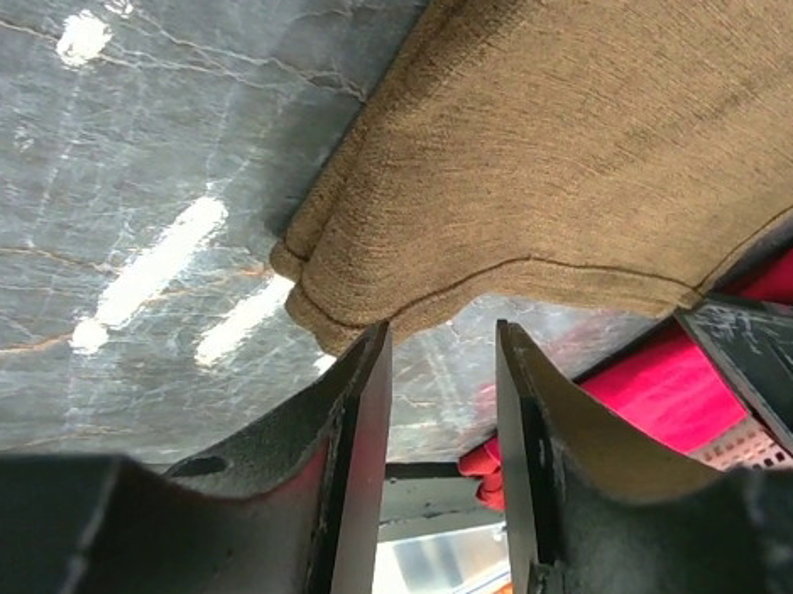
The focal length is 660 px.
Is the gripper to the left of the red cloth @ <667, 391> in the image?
yes
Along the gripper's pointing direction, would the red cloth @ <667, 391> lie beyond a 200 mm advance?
no
